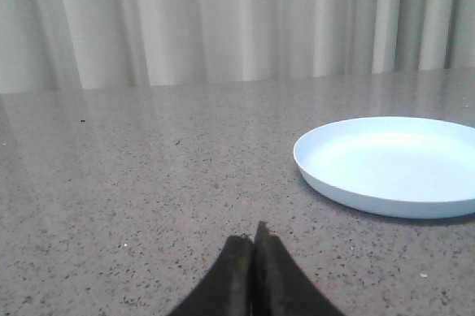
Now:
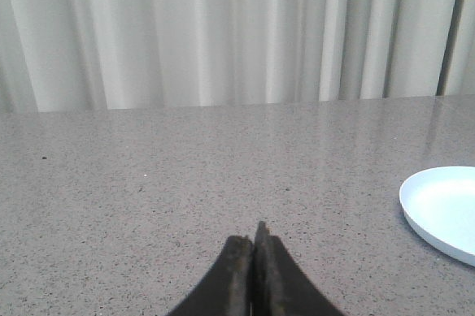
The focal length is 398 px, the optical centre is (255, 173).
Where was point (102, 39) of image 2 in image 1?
[145, 11]
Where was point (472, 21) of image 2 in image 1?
out of view
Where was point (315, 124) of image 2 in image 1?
[369, 91]
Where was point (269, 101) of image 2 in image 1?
[317, 75]
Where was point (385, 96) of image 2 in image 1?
[447, 66]
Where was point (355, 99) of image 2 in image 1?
[413, 71]
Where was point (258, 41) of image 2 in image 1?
[305, 9]
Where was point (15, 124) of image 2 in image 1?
[59, 99]
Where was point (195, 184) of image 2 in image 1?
[237, 138]
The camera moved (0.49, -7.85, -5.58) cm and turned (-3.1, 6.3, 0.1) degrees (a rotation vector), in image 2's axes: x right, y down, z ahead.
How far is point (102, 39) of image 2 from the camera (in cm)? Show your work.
In image 1: (145, 11)
Lens distortion: small
Without the rotation = (145, 11) rotated by (3.1, -6.3, -0.1) degrees = (92, -21)
Disparity in y = -21 - 39 = -60 px
Pixels from centre = -21 - 173 = -194 px
Depth = (focal length · move down - pixels from centre · move ahead) / disparity = (398 · (-7.85) - (-194) · (-5.58)) / (-60) = (-3124.3 - 1082.52) / (-60) = -4206.82 / (-60) = 70.1 cm
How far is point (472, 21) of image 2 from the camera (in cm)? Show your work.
In image 1: out of view, so can't triangulate
Estimated depth ≈ 75.7 cm
